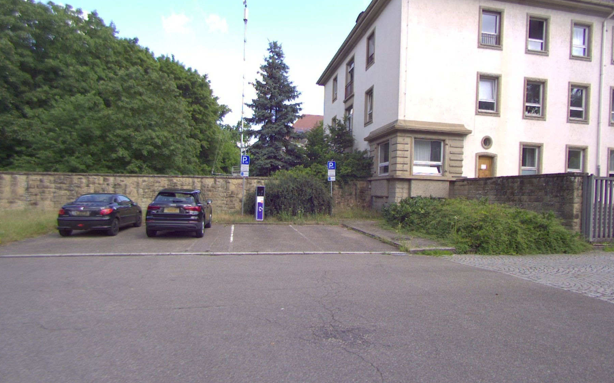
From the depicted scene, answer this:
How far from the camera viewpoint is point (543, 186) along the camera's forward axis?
1190 centimetres

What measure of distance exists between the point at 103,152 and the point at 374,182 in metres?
22.6

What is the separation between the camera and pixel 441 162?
17.9 metres

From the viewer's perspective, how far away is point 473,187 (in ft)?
53.1

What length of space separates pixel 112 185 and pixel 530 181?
63.5 feet

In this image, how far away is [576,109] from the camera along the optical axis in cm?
2144

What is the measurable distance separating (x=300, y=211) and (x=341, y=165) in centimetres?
463

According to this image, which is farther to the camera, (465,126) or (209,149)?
(209,149)

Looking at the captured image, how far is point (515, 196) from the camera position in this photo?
13.7m

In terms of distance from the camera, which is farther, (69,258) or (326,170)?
(326,170)

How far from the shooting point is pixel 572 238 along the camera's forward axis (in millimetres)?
11090

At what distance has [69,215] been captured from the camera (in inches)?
414

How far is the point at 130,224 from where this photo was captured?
13568 mm

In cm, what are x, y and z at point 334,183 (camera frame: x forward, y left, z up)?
(2012, -167, 44)

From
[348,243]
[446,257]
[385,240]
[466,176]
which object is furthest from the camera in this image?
[466,176]

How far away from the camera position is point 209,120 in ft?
155

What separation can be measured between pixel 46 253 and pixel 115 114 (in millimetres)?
21699

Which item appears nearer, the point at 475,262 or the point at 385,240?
the point at 475,262

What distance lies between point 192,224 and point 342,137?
1411 cm

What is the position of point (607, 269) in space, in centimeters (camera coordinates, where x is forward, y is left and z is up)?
(710, -642, -161)

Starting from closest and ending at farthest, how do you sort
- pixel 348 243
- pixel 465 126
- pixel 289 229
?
pixel 348 243 → pixel 289 229 → pixel 465 126

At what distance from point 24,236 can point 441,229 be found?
1349 cm

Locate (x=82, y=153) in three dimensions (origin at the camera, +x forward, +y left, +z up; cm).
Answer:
(2635, 1763, 286)
